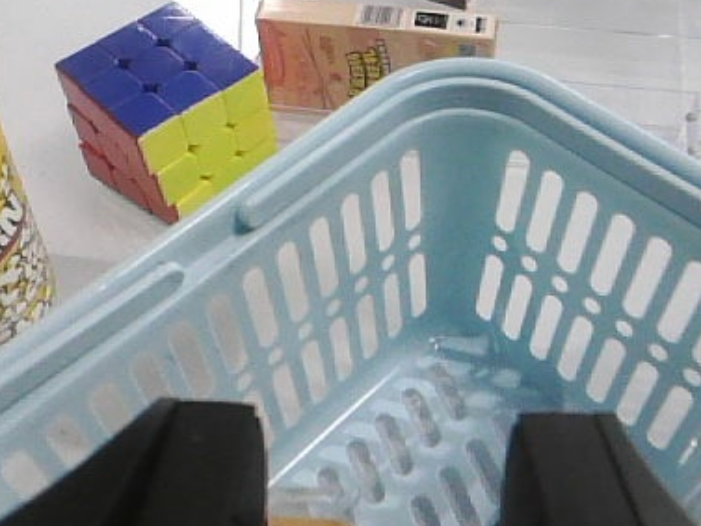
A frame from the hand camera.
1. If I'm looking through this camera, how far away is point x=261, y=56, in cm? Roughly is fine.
About 61 cm
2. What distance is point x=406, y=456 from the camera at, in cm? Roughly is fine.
About 48 cm
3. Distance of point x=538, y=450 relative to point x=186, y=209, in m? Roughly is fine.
About 0.49 m
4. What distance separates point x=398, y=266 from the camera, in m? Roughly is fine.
About 0.47 m
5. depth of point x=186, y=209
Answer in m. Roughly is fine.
About 0.58 m
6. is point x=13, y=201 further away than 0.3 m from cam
Yes
